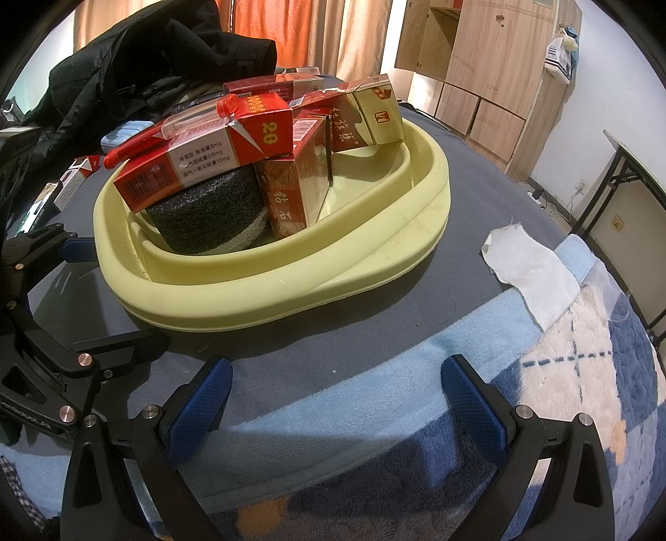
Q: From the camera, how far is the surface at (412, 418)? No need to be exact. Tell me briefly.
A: Somewhere near 10 centimeters.
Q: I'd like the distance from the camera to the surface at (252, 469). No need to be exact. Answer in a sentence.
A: It's roughly 8 centimeters from the lens.
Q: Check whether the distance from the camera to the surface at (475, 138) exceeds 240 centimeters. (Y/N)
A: N
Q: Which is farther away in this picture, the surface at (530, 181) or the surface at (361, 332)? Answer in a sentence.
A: That's the surface at (530, 181).
